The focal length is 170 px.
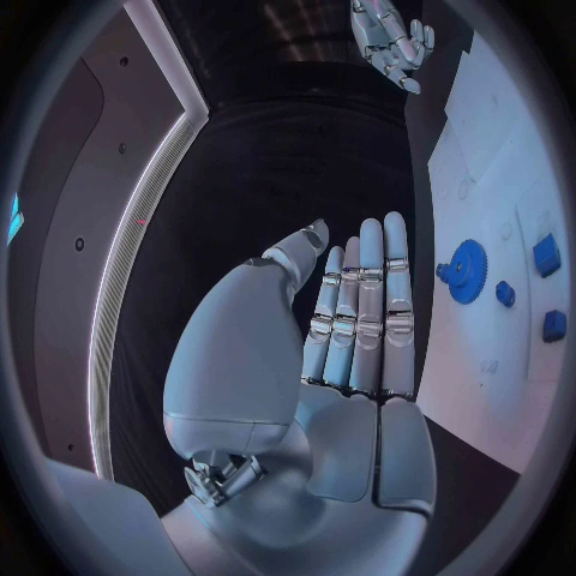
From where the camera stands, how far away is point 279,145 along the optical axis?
705 millimetres

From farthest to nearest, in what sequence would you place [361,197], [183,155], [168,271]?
[183,155] > [168,271] > [361,197]

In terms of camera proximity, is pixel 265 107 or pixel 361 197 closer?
pixel 361 197

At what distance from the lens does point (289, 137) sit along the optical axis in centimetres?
70.2

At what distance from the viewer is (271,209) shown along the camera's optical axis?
2.076 feet

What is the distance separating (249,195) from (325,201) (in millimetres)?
345

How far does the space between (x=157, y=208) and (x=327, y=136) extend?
3.859 feet

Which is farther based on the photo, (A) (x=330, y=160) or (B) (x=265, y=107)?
(B) (x=265, y=107)

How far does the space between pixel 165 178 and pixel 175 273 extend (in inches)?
28.71

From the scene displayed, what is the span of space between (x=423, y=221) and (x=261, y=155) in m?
0.757

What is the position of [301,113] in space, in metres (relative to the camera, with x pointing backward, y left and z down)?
(-0.730, -0.066, -0.807)

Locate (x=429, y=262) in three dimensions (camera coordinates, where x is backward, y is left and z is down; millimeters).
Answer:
(-237, -257, -40)

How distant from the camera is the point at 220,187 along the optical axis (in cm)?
74.5

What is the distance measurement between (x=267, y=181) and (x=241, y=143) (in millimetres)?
360

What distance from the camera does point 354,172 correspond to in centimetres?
57.3

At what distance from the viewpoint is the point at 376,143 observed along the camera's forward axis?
58.0 cm

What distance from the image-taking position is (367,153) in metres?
0.578

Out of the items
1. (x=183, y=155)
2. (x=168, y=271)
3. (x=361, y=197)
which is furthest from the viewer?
(x=183, y=155)

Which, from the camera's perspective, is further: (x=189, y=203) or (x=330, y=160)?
(x=189, y=203)

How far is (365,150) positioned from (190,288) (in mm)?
941

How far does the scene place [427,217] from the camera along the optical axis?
0.250 meters

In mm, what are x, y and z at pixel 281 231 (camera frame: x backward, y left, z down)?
(-602, 33, -176)

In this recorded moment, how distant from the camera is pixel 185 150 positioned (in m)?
0.962
